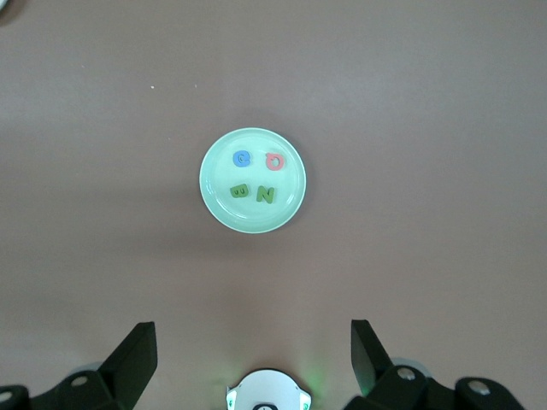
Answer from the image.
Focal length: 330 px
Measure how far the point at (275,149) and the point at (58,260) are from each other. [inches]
About 20.3in, straight-line.

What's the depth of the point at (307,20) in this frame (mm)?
Looks like 578mm.

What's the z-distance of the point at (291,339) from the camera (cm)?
The camera is 70.7cm from the point at (291,339).

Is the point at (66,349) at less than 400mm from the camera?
No.

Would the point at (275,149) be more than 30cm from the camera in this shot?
Yes.

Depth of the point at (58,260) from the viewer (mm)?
693mm from the camera.

